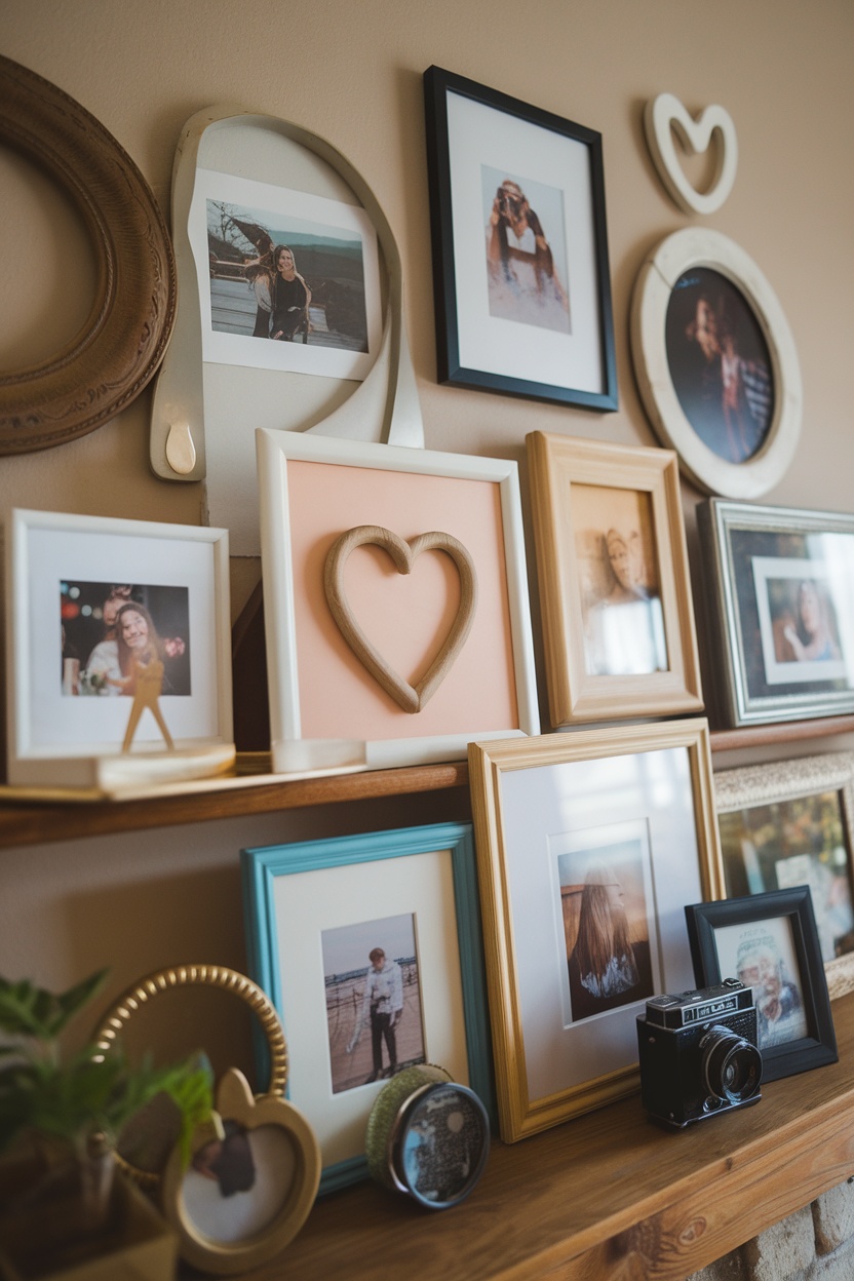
At what distance from the camera does the framed portrait photo at (584, 903) appear?
A. 828 millimeters B. 522 millimeters
-> A
Depth order question: does the photo of person outdoors at (619, 582) come after the vintage camera going away from the camera?
A. Yes B. No
-> A
Is it the case that the spot at pixel (413, 280) is closer to the camera than the spot at pixel (425, 1010)?
A. Yes B. No
-> B
The framed portrait photo at (584, 903) to the vintage camera at (699, 1053), how far?
A. 260 millimeters B. 59 millimeters C. 124 millimeters
-> C
Give me the range from the camera to the small round tin.
A. 688 millimeters B. 1094 millimeters C. 432 millimeters
-> A
How far does the spot at pixel (127, 433) lie from the point of view of this shot?
A. 1118 millimeters B. 732 millimeters C. 480 millimeters
-> B
